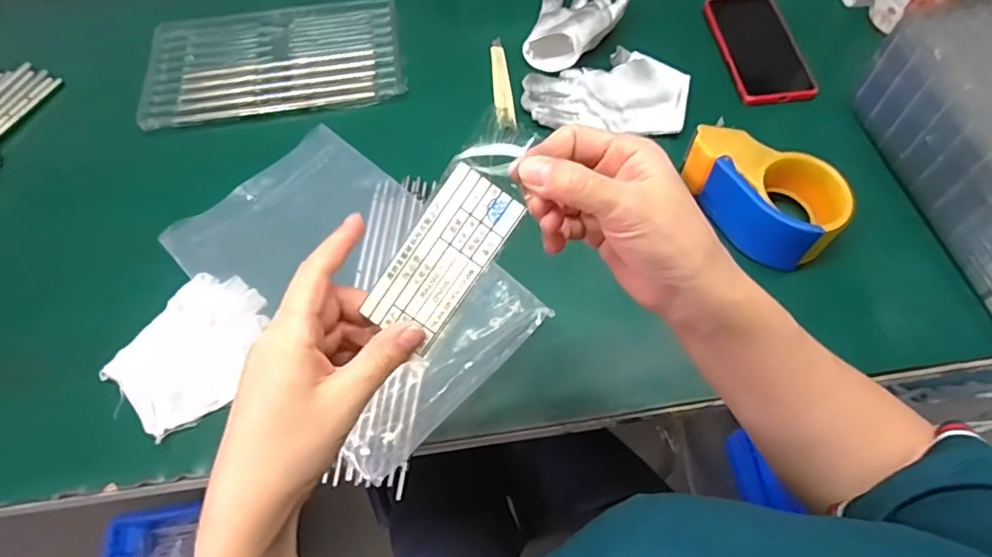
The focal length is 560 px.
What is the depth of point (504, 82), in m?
0.602
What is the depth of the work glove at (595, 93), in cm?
57.8
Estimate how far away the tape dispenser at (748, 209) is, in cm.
49.3
